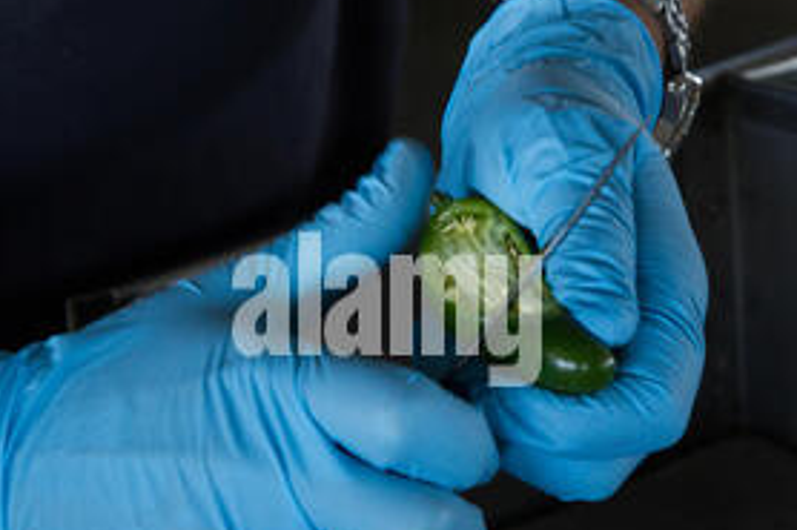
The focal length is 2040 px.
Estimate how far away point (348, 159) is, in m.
0.800
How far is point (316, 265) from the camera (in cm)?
58.8
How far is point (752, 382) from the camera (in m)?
0.754
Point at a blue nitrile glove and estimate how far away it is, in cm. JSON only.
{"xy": [173, 482], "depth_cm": 54.8}
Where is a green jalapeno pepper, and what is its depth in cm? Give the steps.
Pixel: (500, 293)
Opposite edges: (431, 213), (597, 388)
Size in the image = √((597 - 431)² + (388 - 213)²) = 241 px
Physical size ≈ 6.7 cm
Depth = focal length × physical size / size in the image = 2040 × 6.7 / 241 = 56.7 cm
